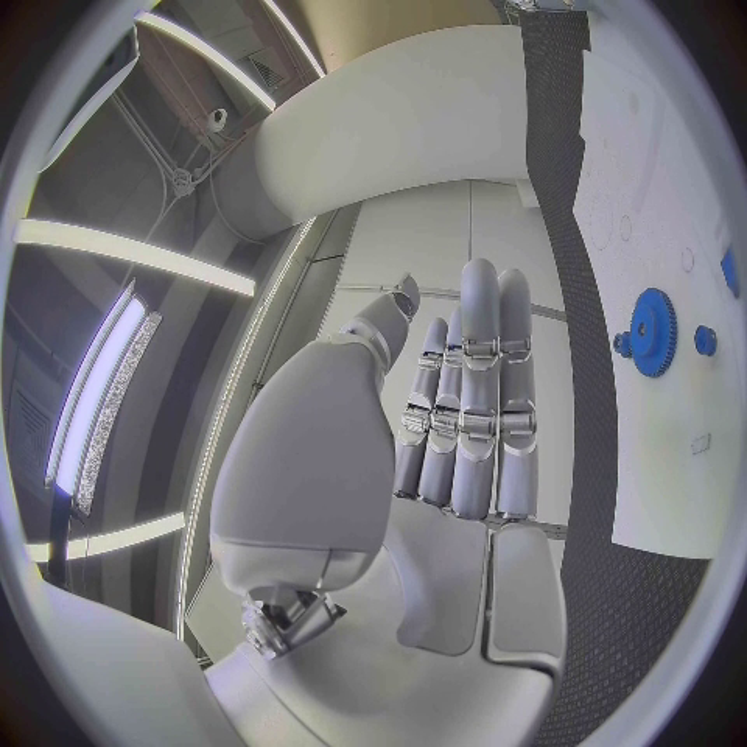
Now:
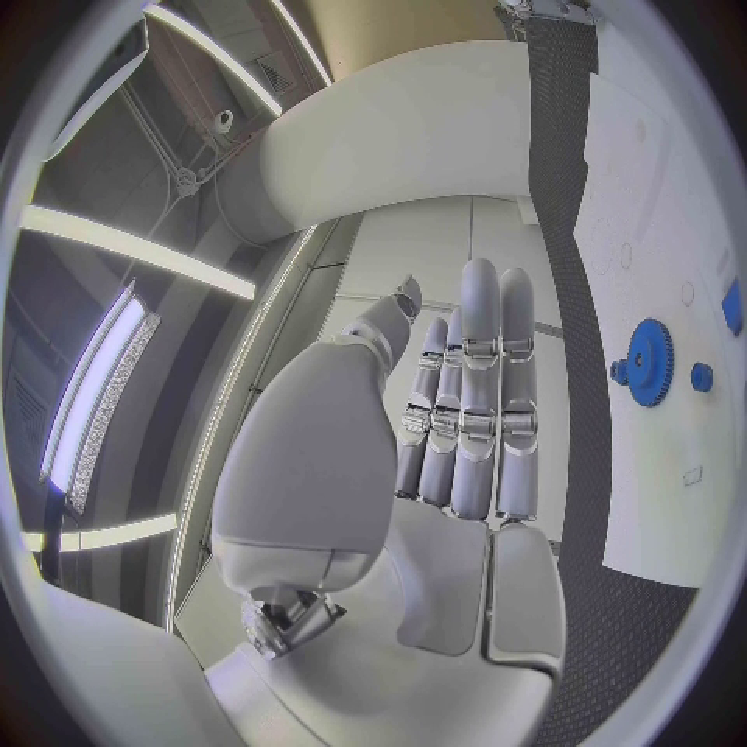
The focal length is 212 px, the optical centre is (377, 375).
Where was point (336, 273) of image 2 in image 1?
[336, 264]
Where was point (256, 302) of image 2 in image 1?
[256, 299]
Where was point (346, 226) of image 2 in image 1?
[344, 217]
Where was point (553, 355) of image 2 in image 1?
[555, 338]
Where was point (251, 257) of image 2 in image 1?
[250, 254]
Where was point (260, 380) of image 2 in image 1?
[263, 376]
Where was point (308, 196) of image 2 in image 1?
[305, 189]
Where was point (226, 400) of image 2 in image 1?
[230, 397]
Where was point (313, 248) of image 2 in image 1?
[312, 241]
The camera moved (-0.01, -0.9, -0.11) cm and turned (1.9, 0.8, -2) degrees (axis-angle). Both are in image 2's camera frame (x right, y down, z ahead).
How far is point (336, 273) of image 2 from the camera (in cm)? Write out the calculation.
In image 1: (336, 264)
Lens distortion: too large to triangulate
Depth by eye ~ 193.6 cm
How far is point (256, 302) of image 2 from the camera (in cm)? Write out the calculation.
In image 1: (256, 299)
Lens distortion: too large to triangulate
Depth by eye ~ 151.4 cm
